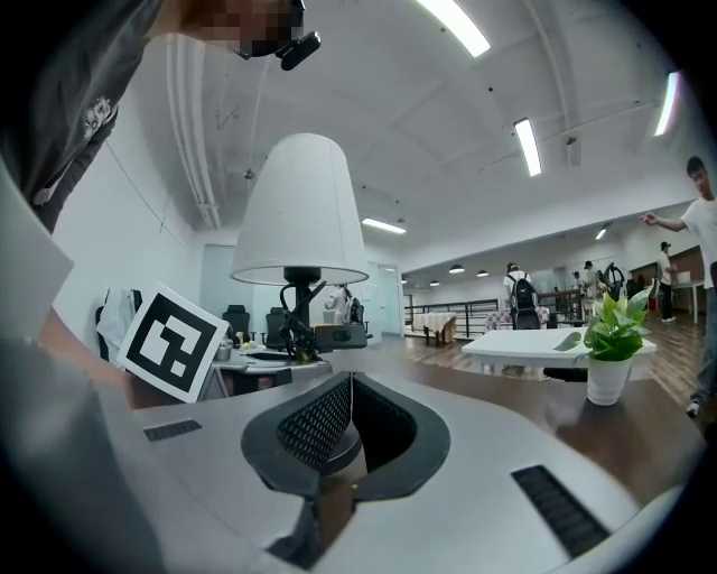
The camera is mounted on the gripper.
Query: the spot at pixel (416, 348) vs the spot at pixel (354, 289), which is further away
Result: The more distant is the spot at pixel (354, 289).
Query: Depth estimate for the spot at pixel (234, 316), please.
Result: Approximately 268 centimeters.
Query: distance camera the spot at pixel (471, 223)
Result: Close to 347 centimeters.
